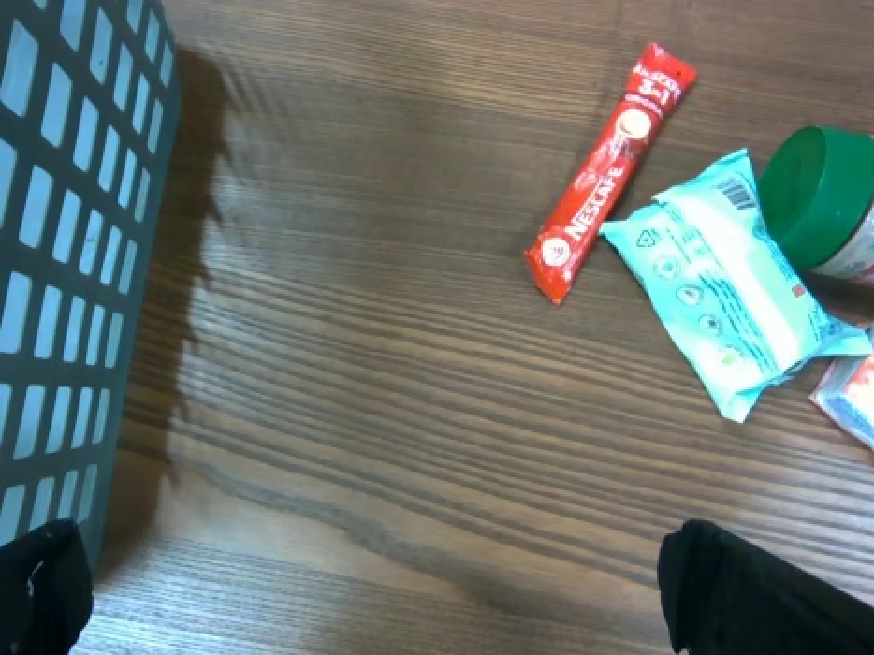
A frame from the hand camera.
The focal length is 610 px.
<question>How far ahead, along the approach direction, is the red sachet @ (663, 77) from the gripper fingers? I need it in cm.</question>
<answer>29.2 cm</answer>
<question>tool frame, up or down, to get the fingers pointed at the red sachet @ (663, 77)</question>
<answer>Up</answer>
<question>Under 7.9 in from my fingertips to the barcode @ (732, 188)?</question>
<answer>No</answer>
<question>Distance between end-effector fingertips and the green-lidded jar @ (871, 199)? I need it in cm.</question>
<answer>29.2 cm</answer>
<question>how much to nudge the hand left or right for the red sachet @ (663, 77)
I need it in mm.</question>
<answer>155 mm right</answer>
